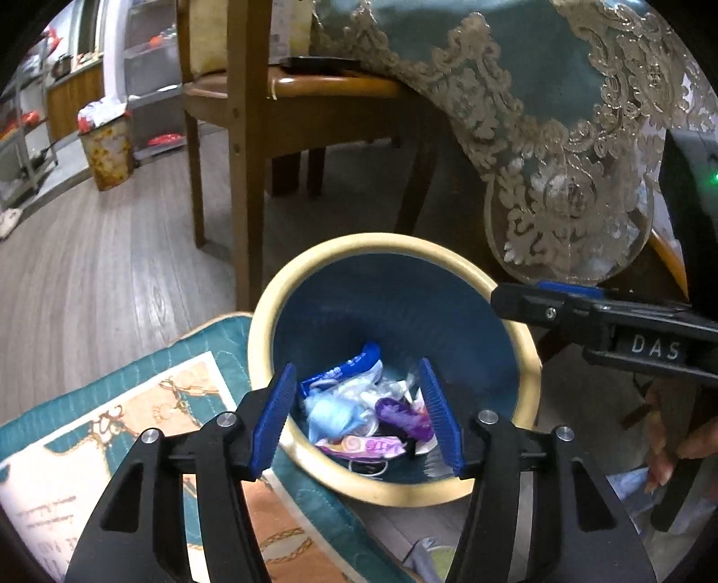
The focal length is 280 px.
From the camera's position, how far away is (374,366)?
0.393m

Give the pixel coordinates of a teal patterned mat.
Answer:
[135, 426]

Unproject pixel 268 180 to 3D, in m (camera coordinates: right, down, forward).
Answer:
(-0.276, -0.346, 0.748)

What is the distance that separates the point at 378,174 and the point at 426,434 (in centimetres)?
91.8

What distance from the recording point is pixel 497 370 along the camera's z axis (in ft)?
0.862

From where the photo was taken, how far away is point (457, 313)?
317 mm

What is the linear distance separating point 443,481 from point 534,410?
104 millimetres

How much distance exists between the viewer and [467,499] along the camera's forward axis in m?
0.344

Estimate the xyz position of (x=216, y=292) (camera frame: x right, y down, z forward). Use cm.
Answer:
(-30.0, -0.7, 52.4)

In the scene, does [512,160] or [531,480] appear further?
[531,480]

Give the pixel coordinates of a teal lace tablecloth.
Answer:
(561, 135)

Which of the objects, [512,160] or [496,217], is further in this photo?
[496,217]

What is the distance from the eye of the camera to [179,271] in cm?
53.9

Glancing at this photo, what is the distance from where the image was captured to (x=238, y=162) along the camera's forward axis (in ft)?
0.801

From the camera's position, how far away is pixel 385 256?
29.9 cm

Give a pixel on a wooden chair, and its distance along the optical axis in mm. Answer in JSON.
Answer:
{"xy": [242, 135], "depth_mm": 215}

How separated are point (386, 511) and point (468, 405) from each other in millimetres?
380

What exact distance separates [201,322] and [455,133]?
1.737 ft

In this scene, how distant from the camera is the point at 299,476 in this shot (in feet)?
0.528

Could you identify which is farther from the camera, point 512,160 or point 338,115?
point 338,115
